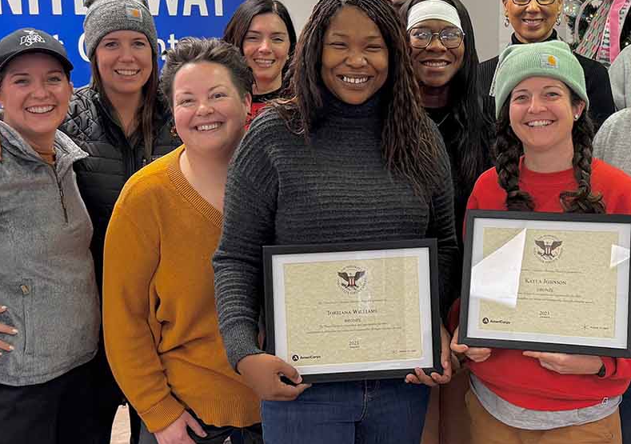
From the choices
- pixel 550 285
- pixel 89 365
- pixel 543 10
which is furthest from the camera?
pixel 543 10

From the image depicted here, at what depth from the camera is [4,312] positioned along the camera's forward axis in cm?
223

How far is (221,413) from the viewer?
2.31 meters

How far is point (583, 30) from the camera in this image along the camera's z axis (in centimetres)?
449

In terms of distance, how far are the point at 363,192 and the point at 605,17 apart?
98.4 inches

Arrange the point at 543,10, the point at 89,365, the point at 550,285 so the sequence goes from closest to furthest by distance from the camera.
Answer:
the point at 550,285 → the point at 89,365 → the point at 543,10

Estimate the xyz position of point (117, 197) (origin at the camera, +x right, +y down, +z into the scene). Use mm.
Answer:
(-466, -59, 2497)

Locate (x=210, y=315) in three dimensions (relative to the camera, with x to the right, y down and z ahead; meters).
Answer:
(-0.23, 0.21, 2.26)

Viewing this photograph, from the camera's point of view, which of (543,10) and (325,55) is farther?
(543,10)

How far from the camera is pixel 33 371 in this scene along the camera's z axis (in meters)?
2.25

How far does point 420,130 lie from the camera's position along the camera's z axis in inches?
82.1

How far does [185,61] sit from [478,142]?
0.74m

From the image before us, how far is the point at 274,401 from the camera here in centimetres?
210

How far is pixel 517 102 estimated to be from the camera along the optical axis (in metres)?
2.01

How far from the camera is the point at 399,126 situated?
80.7 inches

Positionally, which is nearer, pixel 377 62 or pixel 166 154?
pixel 377 62

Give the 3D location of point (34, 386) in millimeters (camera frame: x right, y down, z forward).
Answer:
(-596, 354, 2259)

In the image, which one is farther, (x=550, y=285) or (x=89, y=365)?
(x=89, y=365)

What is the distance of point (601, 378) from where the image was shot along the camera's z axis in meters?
2.00

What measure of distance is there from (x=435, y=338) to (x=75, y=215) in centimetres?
87

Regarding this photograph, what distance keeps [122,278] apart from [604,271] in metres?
1.01

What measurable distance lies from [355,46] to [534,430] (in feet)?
2.86

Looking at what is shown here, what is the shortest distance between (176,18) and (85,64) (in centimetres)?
47
